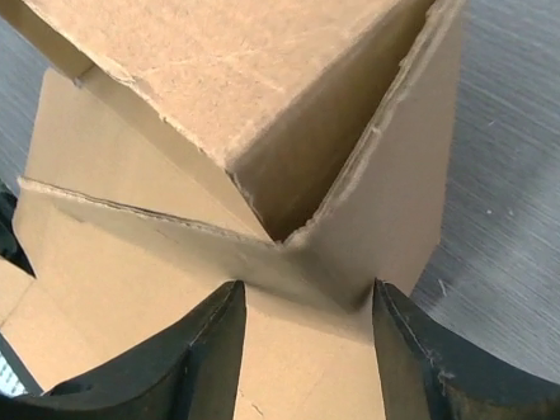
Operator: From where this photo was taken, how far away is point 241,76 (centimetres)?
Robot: 8.5 centimetres, roughly.
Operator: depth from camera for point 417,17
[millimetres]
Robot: Estimated at 93 millimetres.
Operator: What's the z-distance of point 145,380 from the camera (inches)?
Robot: Somewhere near 3.1 inches.
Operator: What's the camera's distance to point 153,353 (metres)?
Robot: Depth: 0.092 metres.
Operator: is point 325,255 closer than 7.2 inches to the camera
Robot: Yep
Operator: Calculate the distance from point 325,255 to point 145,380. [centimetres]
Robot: That's roughly 4.8 centimetres.
